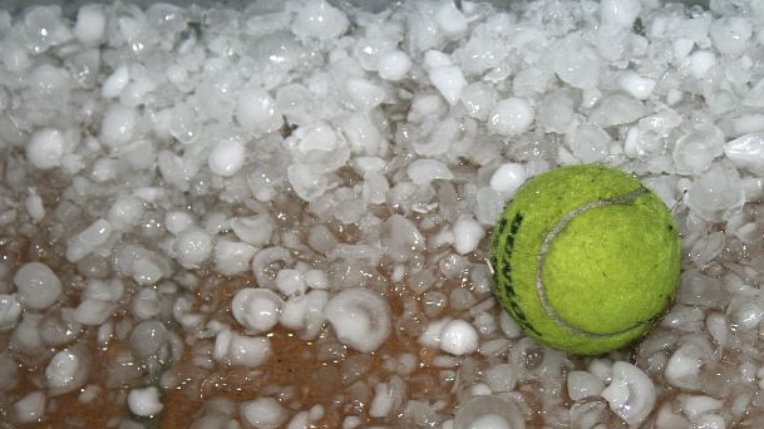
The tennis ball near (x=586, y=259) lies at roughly 51.1 cm from the camera.
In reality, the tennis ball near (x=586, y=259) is 6.5 cm wide.
